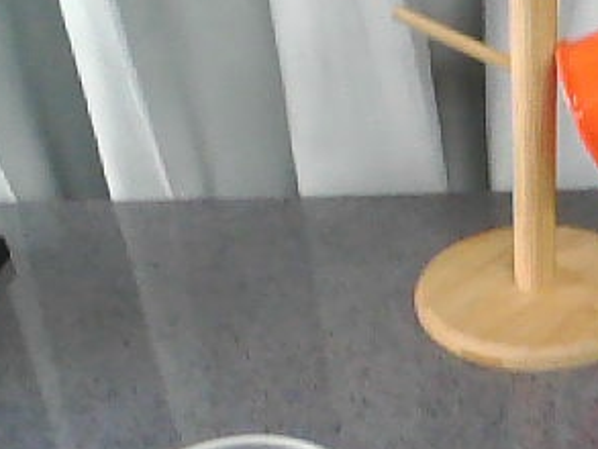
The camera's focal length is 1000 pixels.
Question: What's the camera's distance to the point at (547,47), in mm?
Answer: About 472 millimetres.

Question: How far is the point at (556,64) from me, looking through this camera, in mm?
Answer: It's 479 millimetres away.

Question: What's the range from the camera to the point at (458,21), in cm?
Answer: 64.7 centimetres.

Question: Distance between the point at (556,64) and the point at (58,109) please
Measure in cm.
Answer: Straight line: 39.5 centimetres.

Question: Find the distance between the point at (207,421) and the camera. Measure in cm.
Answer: About 49.6 centimetres.

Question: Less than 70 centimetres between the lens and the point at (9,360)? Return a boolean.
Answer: true

